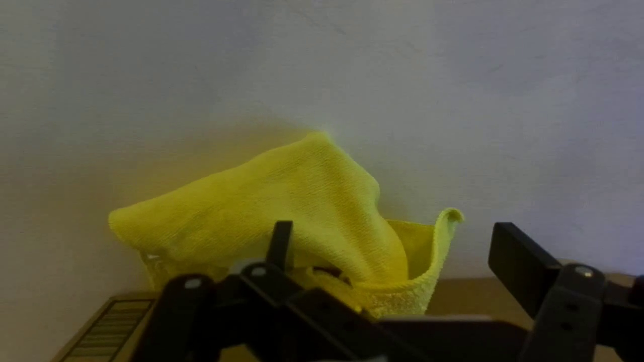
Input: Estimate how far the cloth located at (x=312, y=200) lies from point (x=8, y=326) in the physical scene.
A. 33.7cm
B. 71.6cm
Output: A
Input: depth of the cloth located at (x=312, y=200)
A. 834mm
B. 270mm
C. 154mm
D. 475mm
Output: B
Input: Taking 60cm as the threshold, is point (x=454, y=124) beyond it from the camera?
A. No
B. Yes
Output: A
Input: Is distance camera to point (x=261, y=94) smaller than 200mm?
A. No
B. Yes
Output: A
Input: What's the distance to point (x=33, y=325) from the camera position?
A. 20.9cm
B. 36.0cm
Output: B
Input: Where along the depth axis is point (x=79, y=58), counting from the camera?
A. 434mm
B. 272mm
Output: B
